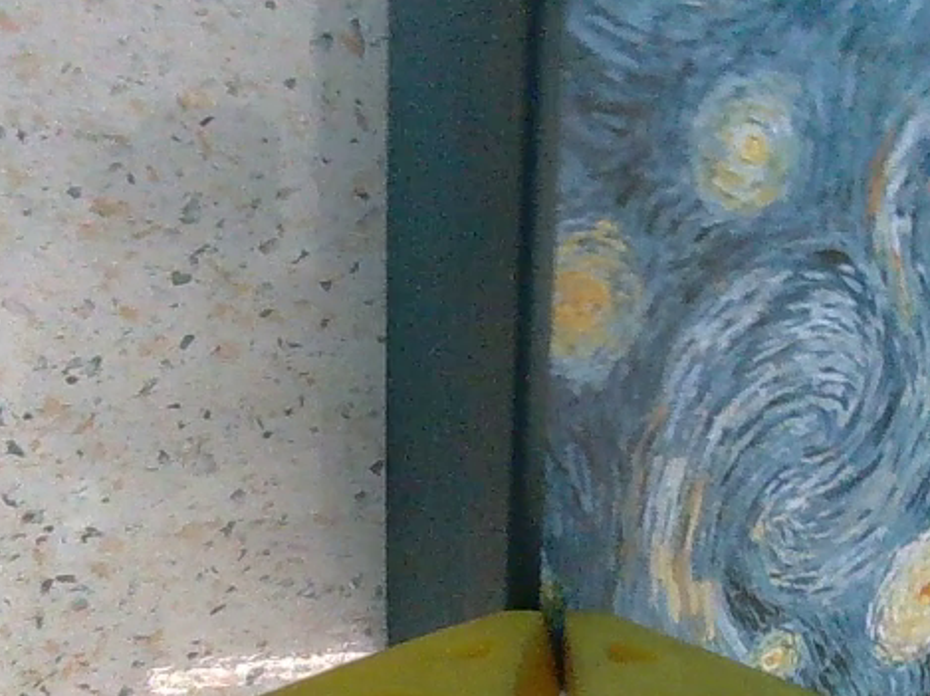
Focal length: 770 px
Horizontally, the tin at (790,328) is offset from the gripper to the right.
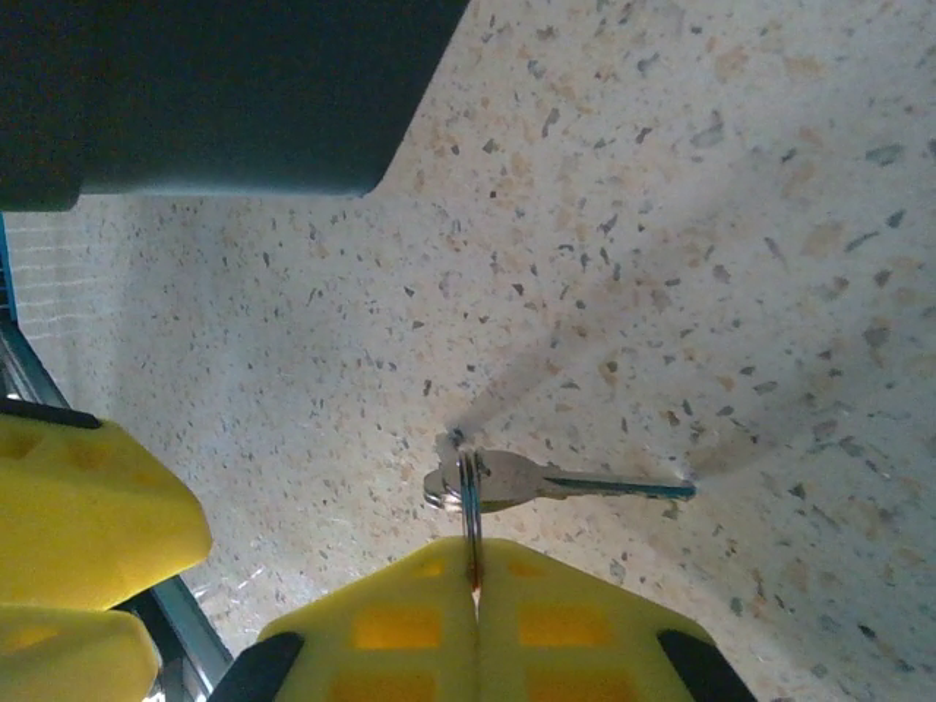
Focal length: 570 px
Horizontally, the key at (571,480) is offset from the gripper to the right.
